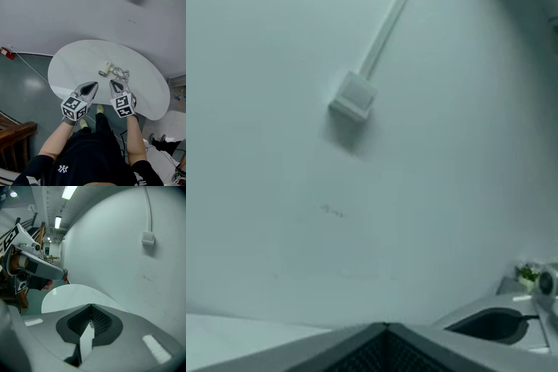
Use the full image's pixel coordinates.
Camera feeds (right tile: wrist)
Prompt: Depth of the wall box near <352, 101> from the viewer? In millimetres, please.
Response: 461

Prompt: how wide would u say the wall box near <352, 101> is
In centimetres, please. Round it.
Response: 8

